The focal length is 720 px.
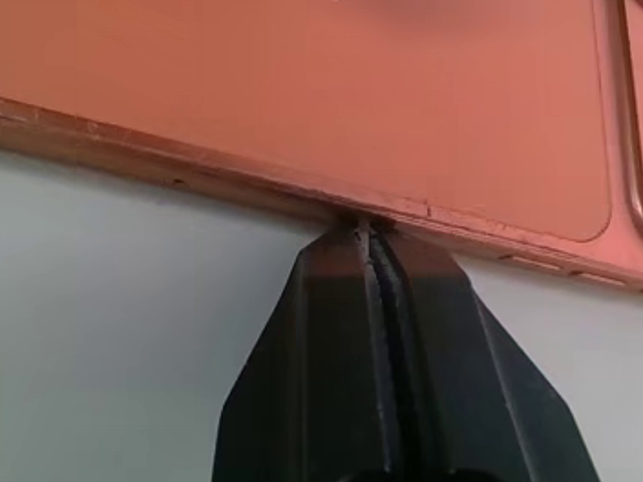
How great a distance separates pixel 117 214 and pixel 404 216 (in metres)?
0.04

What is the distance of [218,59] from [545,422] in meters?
0.06

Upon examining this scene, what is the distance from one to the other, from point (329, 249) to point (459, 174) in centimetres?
2.9

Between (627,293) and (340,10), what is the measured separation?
7.6 cm

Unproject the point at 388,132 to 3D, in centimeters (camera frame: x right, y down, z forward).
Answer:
(0.9, -1.5, 9.8)

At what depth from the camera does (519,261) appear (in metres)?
0.11

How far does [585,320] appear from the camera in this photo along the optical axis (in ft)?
0.42

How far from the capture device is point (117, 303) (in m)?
0.09

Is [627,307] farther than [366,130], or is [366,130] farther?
[627,307]

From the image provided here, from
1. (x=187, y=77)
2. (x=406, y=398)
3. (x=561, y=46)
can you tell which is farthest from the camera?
(x=561, y=46)

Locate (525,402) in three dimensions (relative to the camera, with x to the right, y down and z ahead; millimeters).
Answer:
(18, 14, 64)

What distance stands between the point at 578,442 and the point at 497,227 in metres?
0.04

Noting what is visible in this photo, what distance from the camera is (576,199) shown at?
0.369 ft

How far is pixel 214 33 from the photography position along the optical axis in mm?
90

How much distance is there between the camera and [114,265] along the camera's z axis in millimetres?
94

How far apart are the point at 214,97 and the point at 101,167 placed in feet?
0.05

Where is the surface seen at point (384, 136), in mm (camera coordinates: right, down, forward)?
(8, -14, 97)

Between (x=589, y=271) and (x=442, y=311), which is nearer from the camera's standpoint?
(x=442, y=311)

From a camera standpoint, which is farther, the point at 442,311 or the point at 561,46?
the point at 561,46

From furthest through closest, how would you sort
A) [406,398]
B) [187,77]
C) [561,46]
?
1. [561,46]
2. [187,77]
3. [406,398]

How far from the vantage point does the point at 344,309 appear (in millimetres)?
70

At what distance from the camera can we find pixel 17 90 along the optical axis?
0.08m

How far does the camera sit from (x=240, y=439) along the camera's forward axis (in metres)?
0.06
